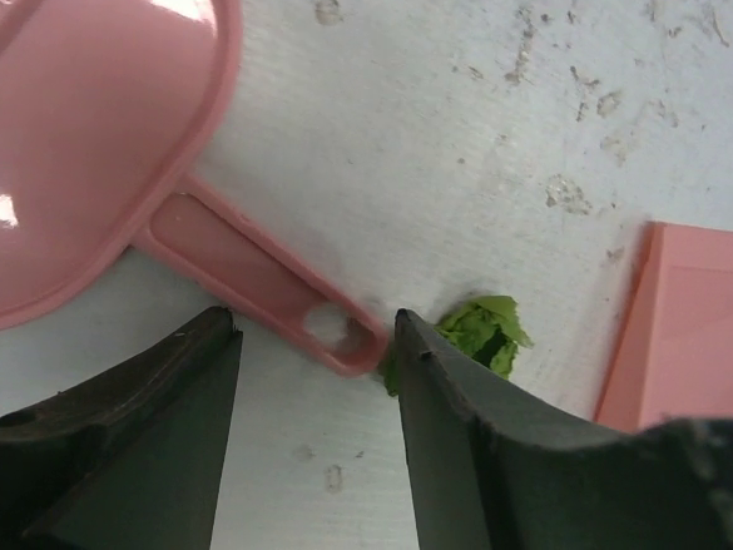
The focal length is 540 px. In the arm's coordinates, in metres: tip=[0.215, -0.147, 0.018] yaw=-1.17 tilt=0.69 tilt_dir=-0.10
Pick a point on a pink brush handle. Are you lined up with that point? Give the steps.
Pink brush handle: pixel (305, 312)
Spot straight below the gripper: (300, 304)
Gap right in the image ≈ 0.001 m
Gap up in the image ≈ -0.003 m
Image right, in the arm's axes = (cos(yaw), sin(yaw)) = (cos(-1.17), sin(-1.17)) = (0.390, -0.921)
Image up, in the arm's axes = (-sin(yaw), cos(yaw)) = (0.921, 0.390)
Move = gap right * image right + gap up * image up = 0.001 * (0.390, -0.921) + (-0.003) * (0.921, 0.390) = (-0.002, -0.002) m
New position = tip + move = (0.215, -0.147) + (-0.002, -0.002) = (0.213, -0.149) m
Distance to move = sqrt((-0.002)^2 + (-0.002)^2) = 0.003 m
Lined up (within 0.02 m)? 0.003 < 0.02, so yes
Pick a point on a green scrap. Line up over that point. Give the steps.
Green scrap: pixel (480, 332)
Spot straight below the gripper: (300, 304)
Gap right in the image ≈ 0.055 m
Gap up in the image ≈ -0.011 m
Image right, in the arm's axes = (cos(yaw), sin(yaw)) = (cos(-1.17), sin(-1.17)) = (0.390, -0.921)
Image up, in the arm's axes = (-sin(yaw), cos(yaw)) = (0.921, 0.390)
Move = gap right * image right + gap up * image up = 0.055 * (0.390, -0.921) + (-0.011) * (0.921, 0.390) = (0.011, -0.055) m
New position = tip + move = (0.215, -0.147) + (0.011, -0.055) = (0.226, -0.202) m
Distance to move = sqrt(0.011^2 + (-0.055)^2) = 0.056 m
Lined up already (within 0.02 m)? 0.056 >= 0.02, so no
